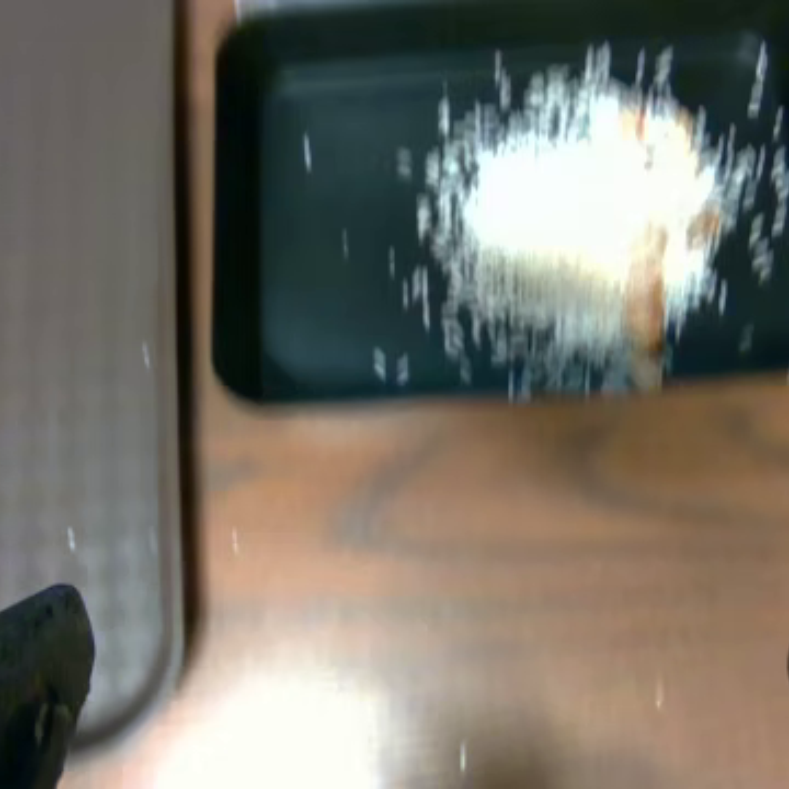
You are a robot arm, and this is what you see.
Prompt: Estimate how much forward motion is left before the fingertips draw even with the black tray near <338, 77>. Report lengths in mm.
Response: 308 millimeters

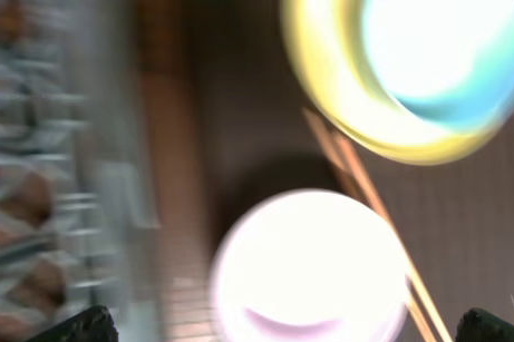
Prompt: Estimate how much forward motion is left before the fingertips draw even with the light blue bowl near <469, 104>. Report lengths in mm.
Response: 195 millimeters

